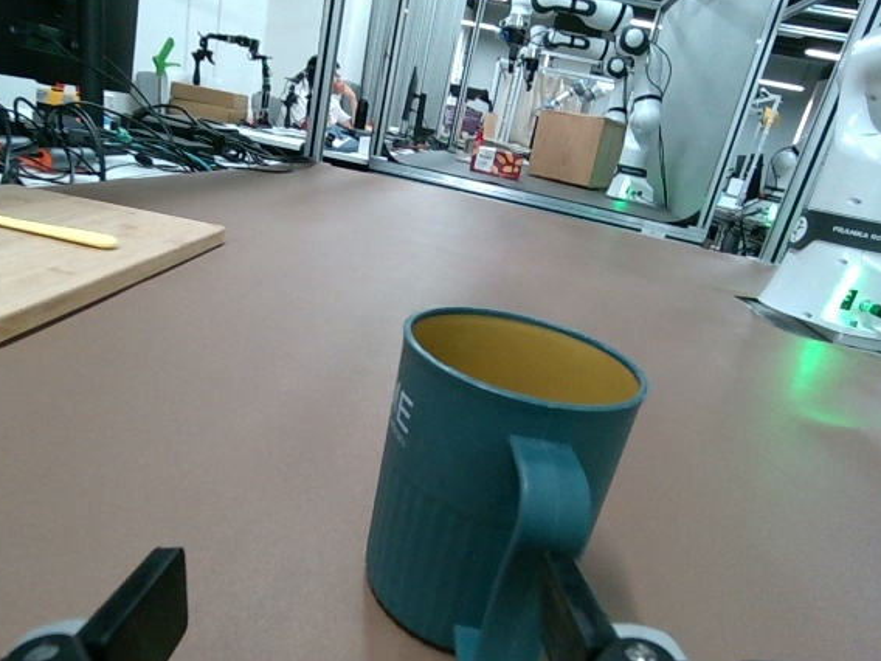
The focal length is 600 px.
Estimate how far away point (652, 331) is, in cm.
62.7
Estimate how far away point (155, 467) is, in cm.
25.5
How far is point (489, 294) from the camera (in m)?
0.646
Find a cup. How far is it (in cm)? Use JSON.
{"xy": [514, 408], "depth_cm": 15.9}
